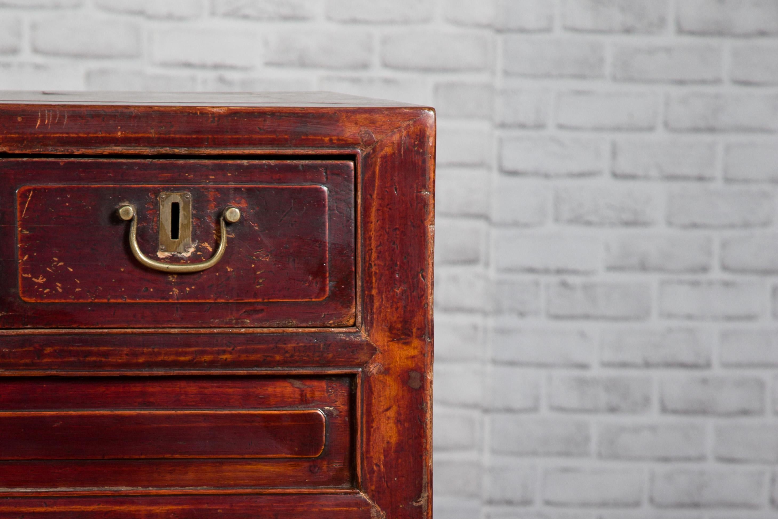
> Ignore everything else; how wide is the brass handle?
0.08 m.
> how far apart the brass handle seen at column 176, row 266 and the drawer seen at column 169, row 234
0.03 m.
